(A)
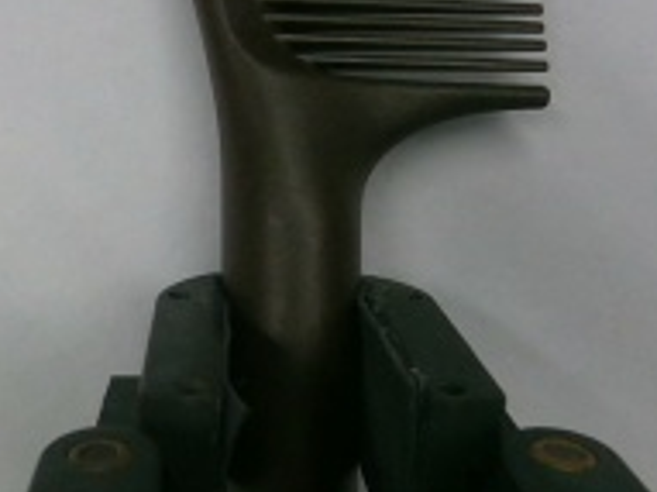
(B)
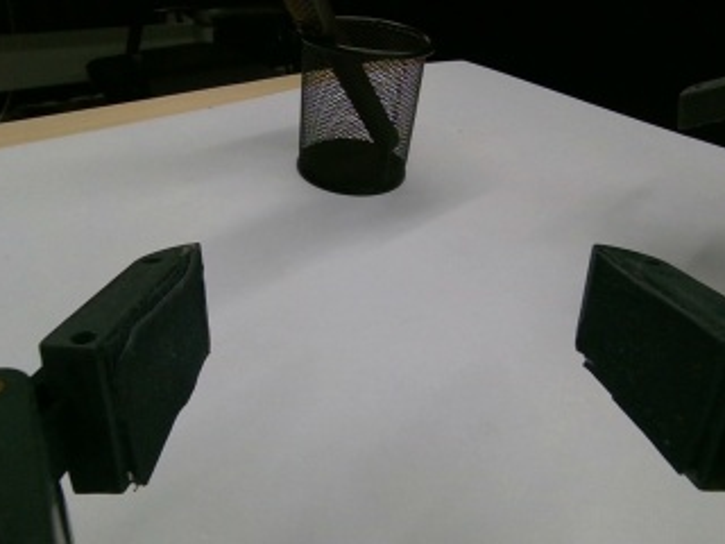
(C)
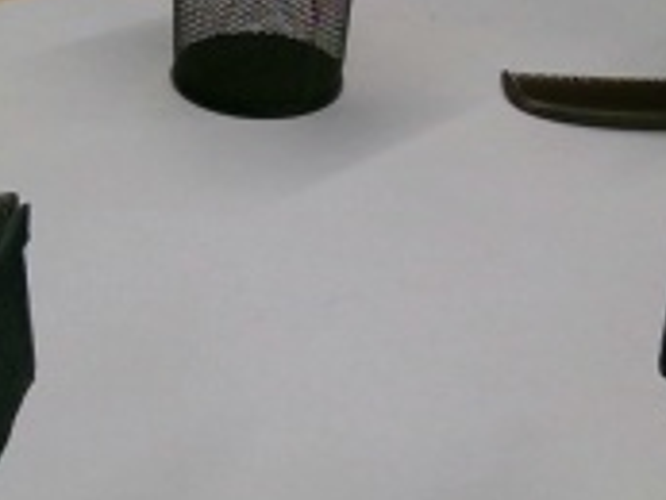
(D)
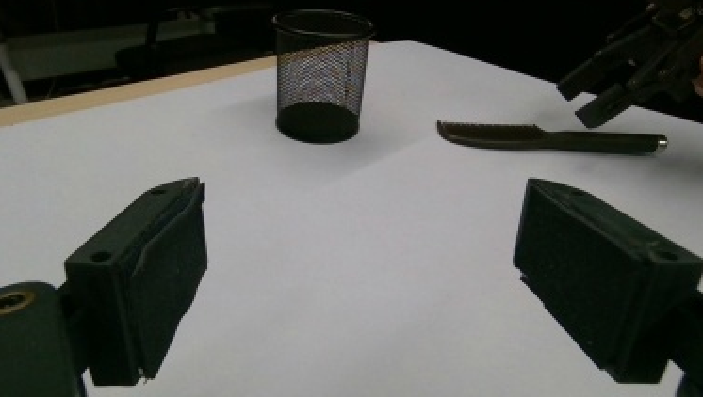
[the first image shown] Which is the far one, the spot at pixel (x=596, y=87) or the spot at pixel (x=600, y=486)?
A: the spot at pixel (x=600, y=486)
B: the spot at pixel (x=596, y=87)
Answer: B
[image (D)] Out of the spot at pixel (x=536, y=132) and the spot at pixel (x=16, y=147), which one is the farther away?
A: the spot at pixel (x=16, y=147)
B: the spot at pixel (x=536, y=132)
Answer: B
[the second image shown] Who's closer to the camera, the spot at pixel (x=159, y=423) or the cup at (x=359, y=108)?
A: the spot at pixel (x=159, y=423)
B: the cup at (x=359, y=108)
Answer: A
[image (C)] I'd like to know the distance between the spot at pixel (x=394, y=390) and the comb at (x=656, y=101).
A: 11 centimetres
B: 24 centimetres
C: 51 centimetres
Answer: B
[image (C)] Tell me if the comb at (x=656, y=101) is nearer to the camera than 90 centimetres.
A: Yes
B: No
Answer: A
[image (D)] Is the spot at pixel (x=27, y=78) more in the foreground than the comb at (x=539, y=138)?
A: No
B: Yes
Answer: A
